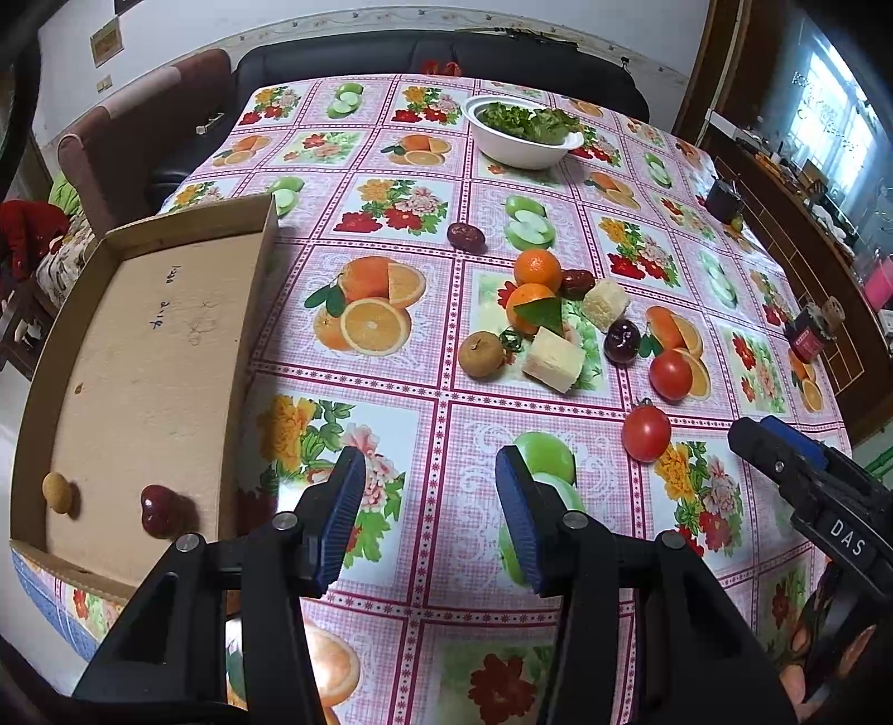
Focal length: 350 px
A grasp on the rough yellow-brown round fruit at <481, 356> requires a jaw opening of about 2.7cm.
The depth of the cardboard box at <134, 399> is 17.3cm.
